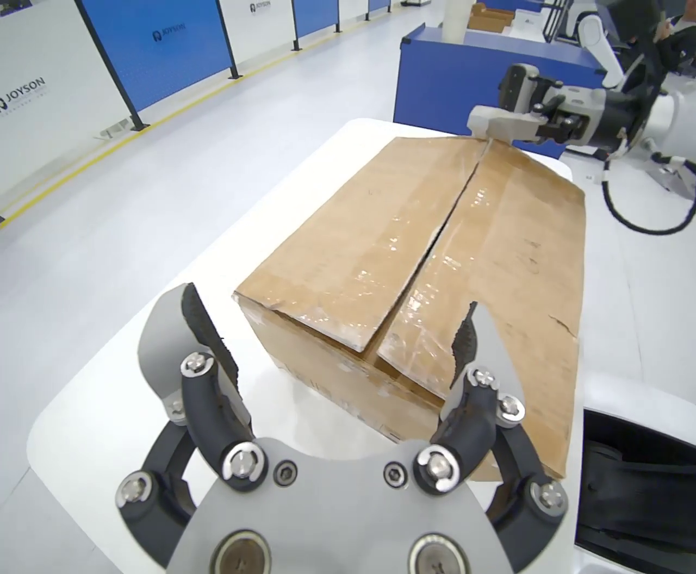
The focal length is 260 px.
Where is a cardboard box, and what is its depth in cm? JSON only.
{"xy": [361, 301], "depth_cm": 17.8}
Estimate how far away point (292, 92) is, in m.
2.75
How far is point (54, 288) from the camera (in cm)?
126.0
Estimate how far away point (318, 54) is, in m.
3.73
